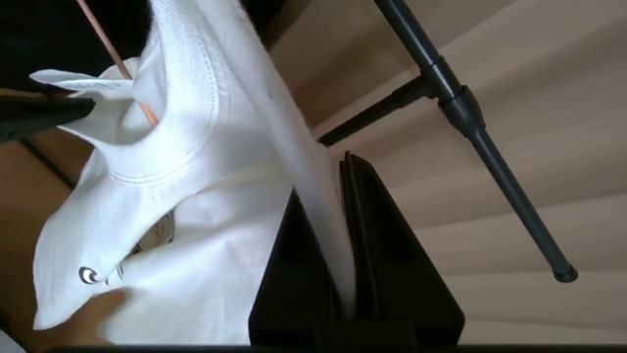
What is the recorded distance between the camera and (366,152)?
81.2 centimetres

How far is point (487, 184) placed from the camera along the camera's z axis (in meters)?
0.665

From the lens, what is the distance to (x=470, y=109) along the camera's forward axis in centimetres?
32.4

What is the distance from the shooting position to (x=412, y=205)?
0.830m
